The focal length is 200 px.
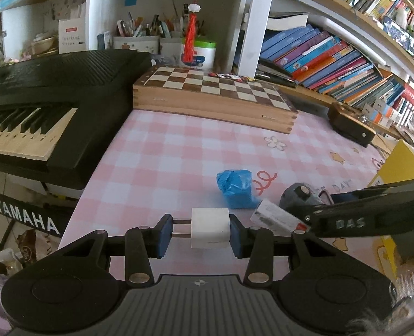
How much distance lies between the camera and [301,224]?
161 mm

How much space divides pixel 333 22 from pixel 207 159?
490mm

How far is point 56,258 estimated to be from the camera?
57 mm

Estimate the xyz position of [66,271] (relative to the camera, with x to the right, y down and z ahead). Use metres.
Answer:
(-0.049, 0.037, 0.052)

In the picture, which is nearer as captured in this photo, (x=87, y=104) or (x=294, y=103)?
(x=87, y=104)

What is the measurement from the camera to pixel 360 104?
1.698ft

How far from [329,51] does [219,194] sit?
53.2 centimetres

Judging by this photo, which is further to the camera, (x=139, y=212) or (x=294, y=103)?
(x=294, y=103)

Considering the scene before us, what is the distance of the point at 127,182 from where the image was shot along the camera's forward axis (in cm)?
20.8

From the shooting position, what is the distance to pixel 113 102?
27.6 cm

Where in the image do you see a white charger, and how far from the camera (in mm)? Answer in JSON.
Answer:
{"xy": [210, 231], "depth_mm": 130}

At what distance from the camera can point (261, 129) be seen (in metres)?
0.344

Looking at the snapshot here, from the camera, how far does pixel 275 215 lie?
0.172 meters

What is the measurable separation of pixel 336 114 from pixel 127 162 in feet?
1.502

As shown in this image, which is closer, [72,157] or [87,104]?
[72,157]

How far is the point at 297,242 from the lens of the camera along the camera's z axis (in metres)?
0.082

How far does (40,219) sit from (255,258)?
74.9 centimetres

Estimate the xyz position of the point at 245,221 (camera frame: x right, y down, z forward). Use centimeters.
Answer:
(3.9, 5.4, 19.8)
